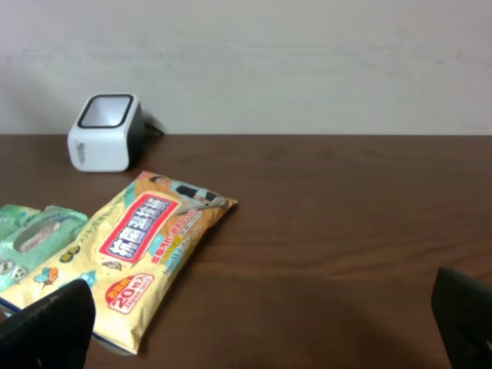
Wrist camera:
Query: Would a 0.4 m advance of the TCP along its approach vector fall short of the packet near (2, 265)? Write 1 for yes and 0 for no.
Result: 0
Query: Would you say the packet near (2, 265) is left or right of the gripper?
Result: left
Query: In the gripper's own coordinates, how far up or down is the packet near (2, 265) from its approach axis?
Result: down 0.119 m
